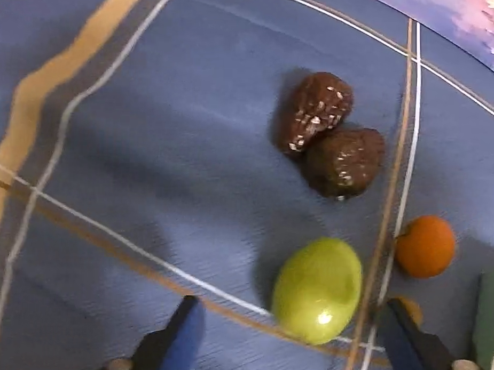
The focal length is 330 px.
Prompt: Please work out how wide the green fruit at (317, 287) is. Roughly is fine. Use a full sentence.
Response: To grasp the green fruit at (317, 287), the gripper must open about 4 cm.

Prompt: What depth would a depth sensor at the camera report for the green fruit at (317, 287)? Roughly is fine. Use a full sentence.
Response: The green fruit at (317, 287) sits 13 cm from the camera.

